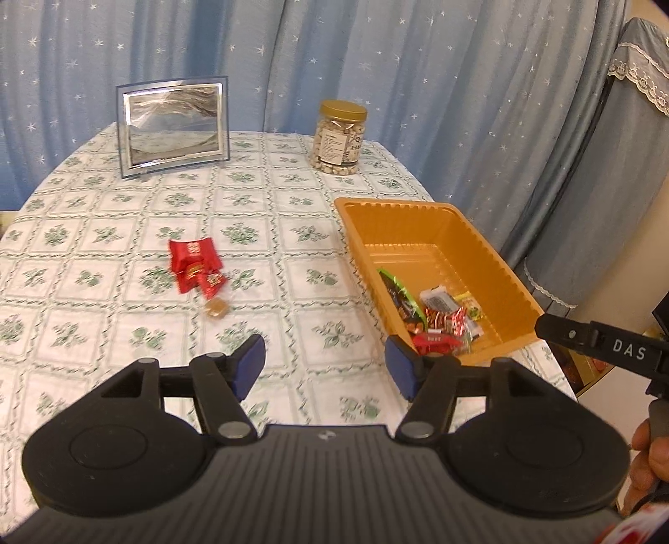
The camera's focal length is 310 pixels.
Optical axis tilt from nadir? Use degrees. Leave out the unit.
48
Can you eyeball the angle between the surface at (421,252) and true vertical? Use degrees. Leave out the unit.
87
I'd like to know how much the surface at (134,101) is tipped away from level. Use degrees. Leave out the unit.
69
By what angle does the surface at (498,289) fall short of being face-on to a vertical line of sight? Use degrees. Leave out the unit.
78
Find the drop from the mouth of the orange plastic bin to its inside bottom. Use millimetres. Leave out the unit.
66
